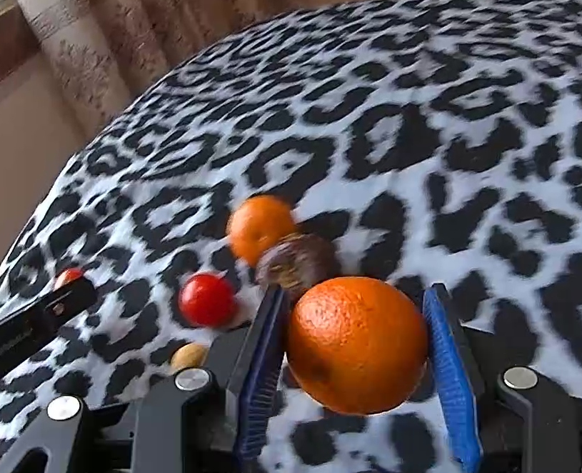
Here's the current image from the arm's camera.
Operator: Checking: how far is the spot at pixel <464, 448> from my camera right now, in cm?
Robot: 6.9 cm
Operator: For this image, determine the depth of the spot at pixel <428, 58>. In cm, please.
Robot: 33.9 cm
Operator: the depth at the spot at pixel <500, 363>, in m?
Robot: 0.080 m
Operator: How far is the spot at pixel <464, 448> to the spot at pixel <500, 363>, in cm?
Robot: 2.0 cm
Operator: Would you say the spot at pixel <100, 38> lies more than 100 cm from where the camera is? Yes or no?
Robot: no
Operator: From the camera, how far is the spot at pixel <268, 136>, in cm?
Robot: 33.9 cm
